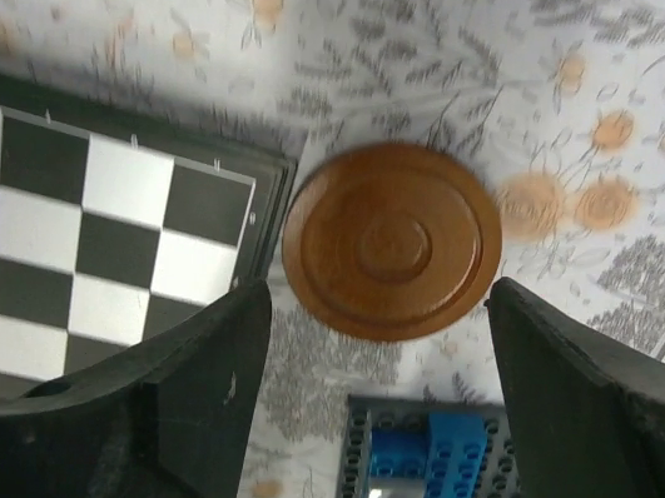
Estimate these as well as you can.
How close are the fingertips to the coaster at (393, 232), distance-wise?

About 12.2 centimetres.

